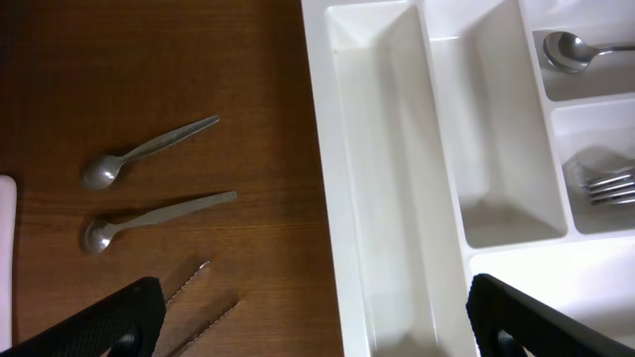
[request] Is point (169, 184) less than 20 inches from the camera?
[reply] yes
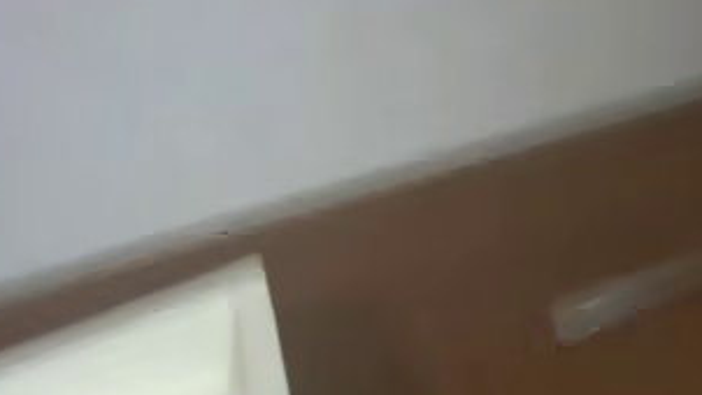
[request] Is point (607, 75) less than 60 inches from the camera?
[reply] yes
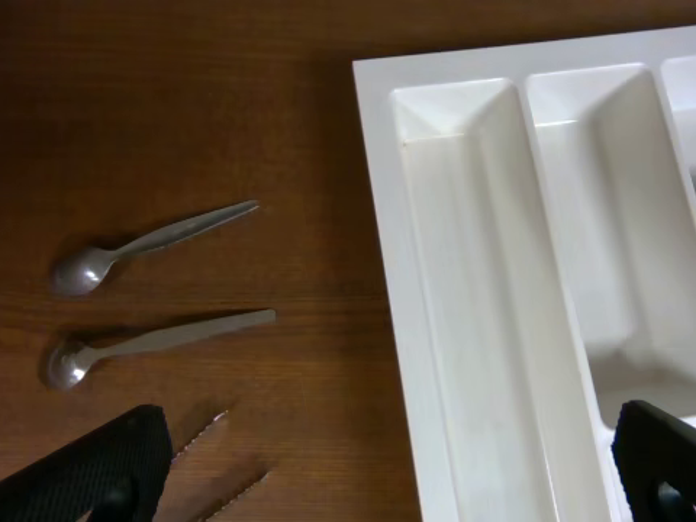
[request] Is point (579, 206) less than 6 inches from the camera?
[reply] no
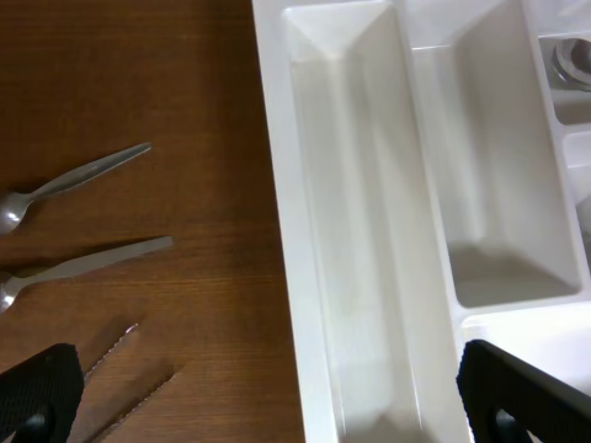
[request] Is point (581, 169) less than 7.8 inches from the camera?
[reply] no
